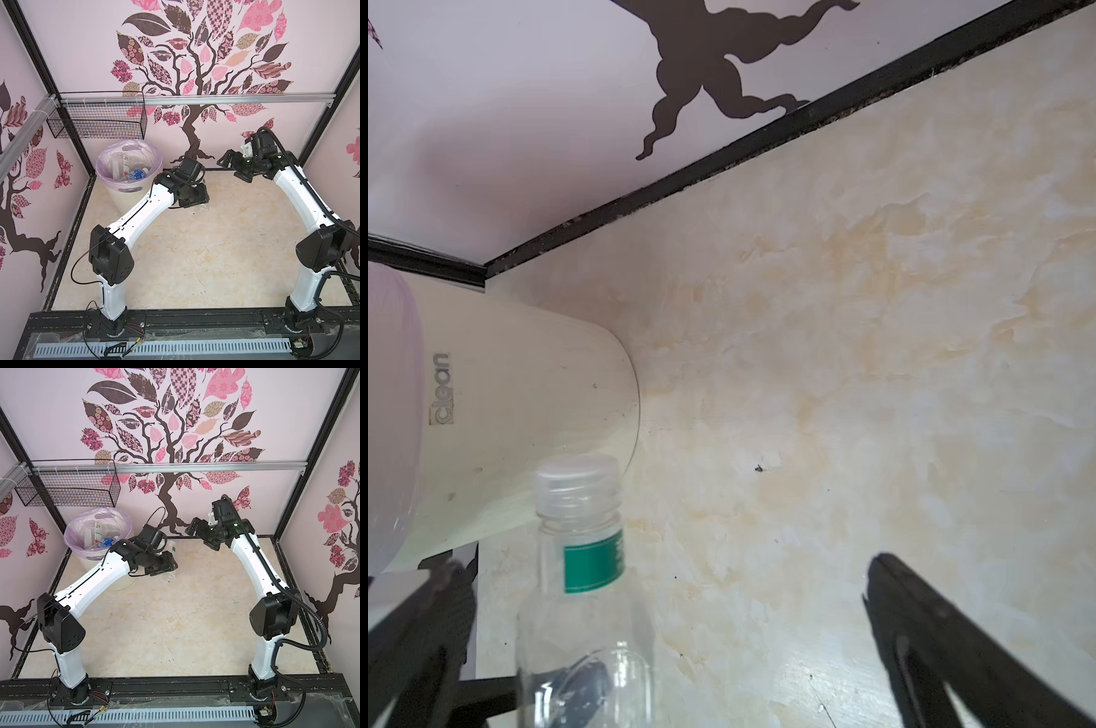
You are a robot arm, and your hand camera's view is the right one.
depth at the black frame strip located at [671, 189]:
488 millimetres
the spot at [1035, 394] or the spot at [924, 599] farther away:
The spot at [1035, 394]
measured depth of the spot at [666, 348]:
462 millimetres
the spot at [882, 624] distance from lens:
98 millimetres
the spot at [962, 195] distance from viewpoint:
329 millimetres
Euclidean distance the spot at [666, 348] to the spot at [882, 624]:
387 millimetres
